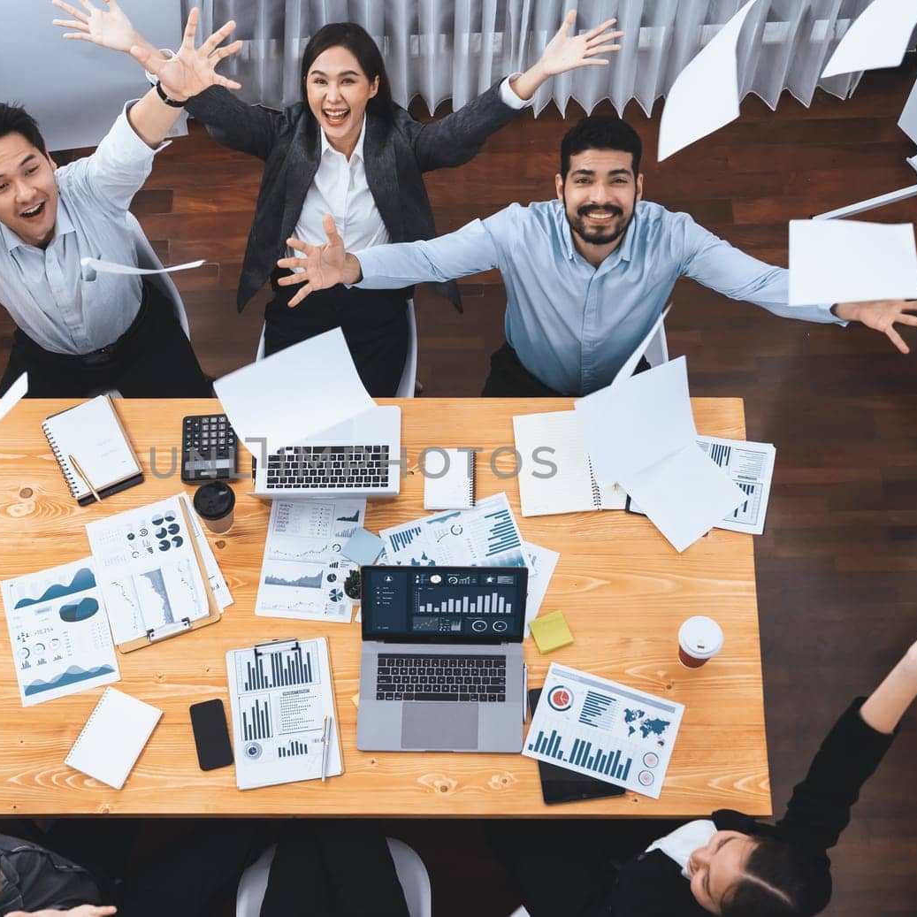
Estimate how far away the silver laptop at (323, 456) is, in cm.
221.5
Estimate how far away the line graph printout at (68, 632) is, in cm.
213.3
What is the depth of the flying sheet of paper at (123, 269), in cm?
235.7
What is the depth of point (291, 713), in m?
2.05
